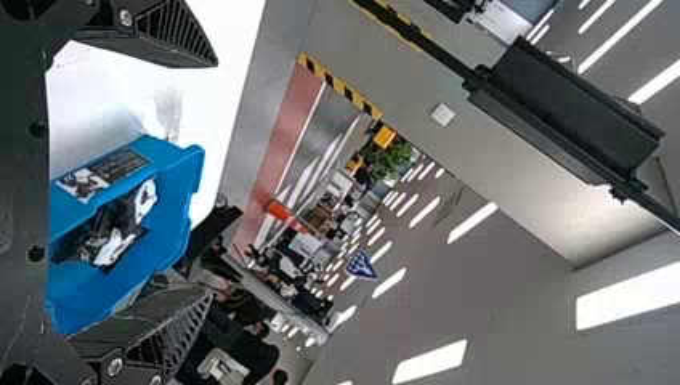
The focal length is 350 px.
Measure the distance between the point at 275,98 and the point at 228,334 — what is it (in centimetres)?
292.5

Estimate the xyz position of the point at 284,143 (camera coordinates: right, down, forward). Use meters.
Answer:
(-0.647, -0.554, 4.038)

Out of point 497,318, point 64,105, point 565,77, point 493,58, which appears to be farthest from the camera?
point 497,318

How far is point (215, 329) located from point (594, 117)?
426.3 cm

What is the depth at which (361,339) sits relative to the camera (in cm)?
573.0

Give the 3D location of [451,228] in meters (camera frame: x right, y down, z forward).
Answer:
(1.850, 0.625, 5.779)

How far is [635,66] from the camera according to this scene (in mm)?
3961

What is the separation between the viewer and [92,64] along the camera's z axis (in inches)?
13.30

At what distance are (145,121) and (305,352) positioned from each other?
7606 millimetres

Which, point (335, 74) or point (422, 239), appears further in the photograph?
point (422, 239)

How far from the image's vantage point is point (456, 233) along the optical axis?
537.2cm

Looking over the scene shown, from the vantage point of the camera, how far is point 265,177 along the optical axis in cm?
425.0

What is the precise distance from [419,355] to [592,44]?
5.74 metres

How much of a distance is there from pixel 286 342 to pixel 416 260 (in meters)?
3.34

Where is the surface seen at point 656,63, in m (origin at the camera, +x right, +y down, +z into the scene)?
(3.336, -1.350, 3.632)

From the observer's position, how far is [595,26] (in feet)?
20.34

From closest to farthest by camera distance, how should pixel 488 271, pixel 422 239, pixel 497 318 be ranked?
pixel 497 318, pixel 488 271, pixel 422 239

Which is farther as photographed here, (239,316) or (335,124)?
(335,124)

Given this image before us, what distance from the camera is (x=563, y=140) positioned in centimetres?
143.5

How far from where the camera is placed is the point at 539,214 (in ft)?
8.24

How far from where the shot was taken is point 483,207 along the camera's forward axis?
519.4cm

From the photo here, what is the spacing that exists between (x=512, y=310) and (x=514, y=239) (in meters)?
1.05
